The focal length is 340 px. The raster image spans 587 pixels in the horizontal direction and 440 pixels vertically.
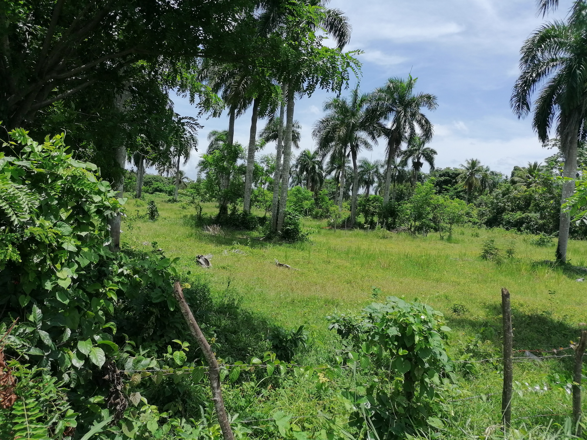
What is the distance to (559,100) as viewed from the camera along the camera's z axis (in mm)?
12320

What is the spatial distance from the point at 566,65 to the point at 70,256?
51.2 feet

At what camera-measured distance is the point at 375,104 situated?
24.5 m

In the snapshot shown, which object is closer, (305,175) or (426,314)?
(426,314)

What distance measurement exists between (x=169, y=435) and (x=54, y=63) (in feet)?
14.5

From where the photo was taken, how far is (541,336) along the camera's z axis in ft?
19.7

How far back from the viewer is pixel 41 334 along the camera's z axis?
2.01m

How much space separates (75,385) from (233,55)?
4.30 metres

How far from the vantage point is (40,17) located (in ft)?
15.2

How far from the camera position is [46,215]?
2031 millimetres

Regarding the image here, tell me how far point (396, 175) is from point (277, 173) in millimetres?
39202

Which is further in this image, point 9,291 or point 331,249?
point 331,249

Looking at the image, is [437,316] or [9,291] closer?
[9,291]

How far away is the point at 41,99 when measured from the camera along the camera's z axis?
4168 mm

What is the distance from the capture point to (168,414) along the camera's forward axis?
2.87 m

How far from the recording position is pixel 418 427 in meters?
2.45

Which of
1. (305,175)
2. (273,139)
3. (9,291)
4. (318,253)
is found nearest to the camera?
(9,291)

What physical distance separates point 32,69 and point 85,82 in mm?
583

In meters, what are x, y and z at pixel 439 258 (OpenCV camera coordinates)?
(5.71, 1.50, 13.12)

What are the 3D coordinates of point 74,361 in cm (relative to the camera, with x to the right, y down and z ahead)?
(-137, 88, 210)

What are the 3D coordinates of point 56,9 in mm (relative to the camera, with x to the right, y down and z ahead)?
(-2852, -2529, 4047)

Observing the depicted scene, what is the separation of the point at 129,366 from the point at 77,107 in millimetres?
4159

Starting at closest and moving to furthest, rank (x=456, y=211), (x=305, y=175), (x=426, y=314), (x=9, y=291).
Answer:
(x=9, y=291)
(x=426, y=314)
(x=456, y=211)
(x=305, y=175)
